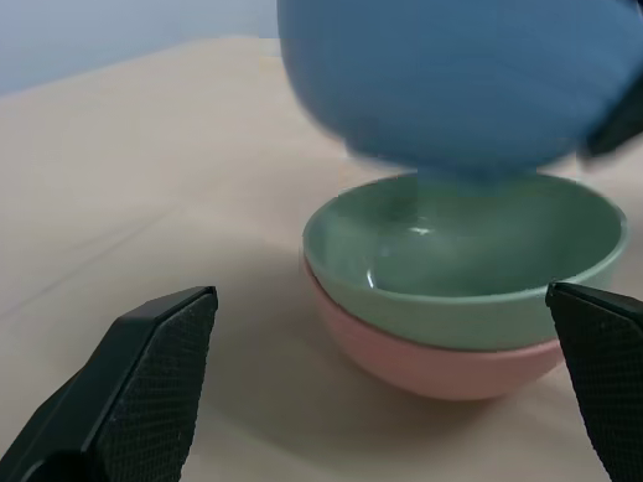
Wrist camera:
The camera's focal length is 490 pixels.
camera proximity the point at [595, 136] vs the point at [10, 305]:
the point at [595, 136]
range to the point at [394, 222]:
0.265 m
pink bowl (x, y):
[445, 362]
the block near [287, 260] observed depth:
not found
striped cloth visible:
no
